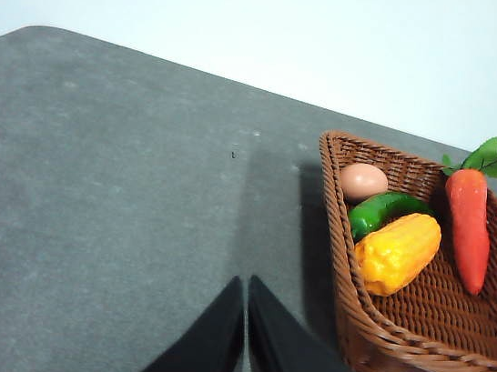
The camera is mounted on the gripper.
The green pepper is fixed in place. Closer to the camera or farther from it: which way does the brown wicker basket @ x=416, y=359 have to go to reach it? Farther.
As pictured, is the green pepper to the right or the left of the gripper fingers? Right.
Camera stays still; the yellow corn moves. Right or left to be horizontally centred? Left.
